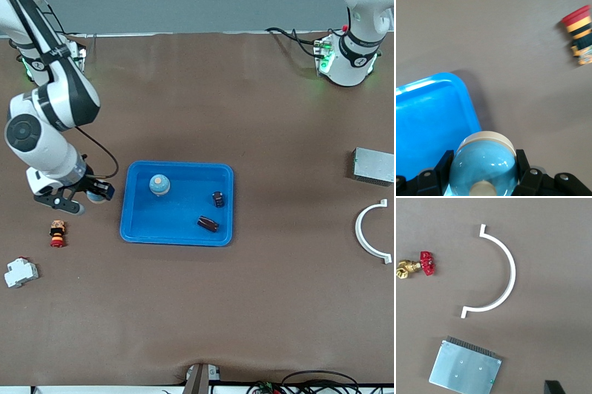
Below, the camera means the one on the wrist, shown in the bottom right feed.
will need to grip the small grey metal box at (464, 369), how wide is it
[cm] 13.1 cm
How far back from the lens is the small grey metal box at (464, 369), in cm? 60.3 cm
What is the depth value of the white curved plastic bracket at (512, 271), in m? 0.592 m
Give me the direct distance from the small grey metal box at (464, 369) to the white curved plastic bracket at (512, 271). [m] 0.228 m
